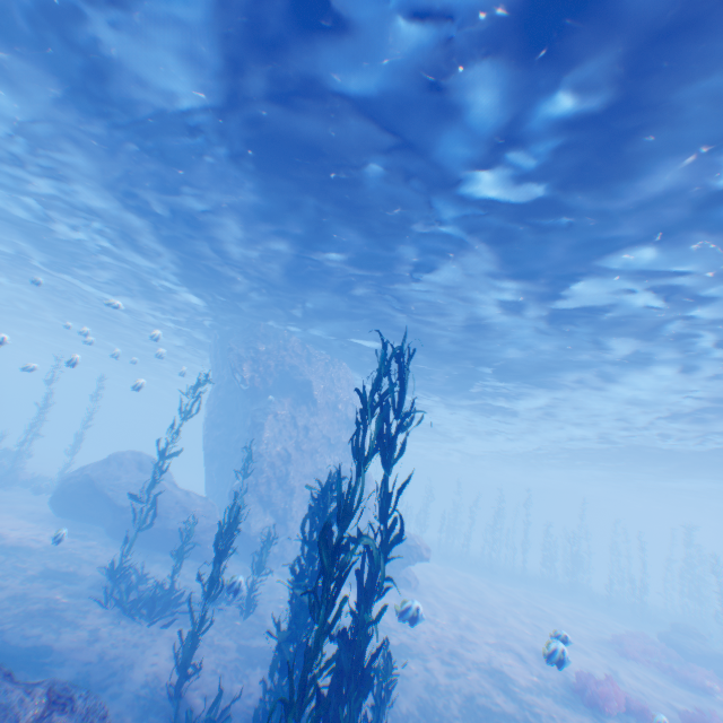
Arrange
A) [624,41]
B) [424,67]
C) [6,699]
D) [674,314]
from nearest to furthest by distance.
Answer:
[6,699] < [624,41] < [424,67] < [674,314]

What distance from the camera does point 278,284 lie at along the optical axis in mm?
16906

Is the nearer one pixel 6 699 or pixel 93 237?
pixel 6 699

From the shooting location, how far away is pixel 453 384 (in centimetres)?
2483

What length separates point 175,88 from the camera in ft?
28.7

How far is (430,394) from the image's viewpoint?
28406 mm

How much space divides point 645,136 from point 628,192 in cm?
148

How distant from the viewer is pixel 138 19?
7.47 metres

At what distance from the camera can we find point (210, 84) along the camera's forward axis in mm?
8430

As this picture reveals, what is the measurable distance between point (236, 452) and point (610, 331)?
21.1 metres

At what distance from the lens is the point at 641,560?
103 ft

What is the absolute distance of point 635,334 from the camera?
46.5ft

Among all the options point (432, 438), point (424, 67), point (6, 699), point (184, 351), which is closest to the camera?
point (6, 699)

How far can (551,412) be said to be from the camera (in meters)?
25.8

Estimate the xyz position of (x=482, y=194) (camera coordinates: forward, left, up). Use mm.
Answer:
(9609, -3228, 4429)

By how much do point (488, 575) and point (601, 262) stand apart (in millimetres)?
31470

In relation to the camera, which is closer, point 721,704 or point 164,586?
point 164,586

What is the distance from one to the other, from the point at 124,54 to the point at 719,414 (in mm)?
28730

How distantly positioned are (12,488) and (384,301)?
2535 cm

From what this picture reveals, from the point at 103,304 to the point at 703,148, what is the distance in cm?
3131

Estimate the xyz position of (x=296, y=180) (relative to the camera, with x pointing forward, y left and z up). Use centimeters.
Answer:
(1061, 191, 532)

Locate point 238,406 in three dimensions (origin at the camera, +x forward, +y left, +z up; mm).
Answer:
(24219, 8212, -2990)

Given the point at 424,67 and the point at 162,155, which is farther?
the point at 162,155
